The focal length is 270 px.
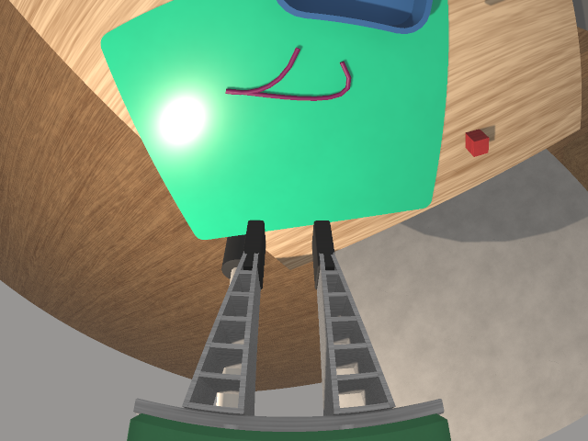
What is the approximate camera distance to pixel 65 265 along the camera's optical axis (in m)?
1.783

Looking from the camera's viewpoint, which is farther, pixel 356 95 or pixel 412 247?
pixel 412 247

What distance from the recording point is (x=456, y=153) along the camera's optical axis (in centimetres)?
41.0

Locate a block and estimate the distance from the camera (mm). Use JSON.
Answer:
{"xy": [477, 142], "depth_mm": 359}

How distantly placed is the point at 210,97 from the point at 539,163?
820mm

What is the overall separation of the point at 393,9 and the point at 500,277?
55.0 cm

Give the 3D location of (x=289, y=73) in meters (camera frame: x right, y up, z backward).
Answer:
(-0.005, 0.193, -0.324)

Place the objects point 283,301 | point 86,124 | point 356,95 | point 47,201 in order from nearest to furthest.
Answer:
1. point 356,95
2. point 86,124
3. point 47,201
4. point 283,301

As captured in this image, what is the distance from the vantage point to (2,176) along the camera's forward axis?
1.103 m

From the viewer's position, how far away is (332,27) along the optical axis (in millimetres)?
279

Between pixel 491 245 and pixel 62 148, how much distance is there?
182.0 centimetres

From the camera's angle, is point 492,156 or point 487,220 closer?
point 492,156

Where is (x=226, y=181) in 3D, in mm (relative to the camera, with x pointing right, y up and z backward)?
(-113, 65, -446)

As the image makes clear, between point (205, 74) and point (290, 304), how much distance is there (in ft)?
6.570

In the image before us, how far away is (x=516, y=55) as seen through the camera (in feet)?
0.892

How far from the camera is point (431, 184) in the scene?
456 mm

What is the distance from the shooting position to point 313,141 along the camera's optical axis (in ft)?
1.308

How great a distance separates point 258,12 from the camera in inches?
10.39
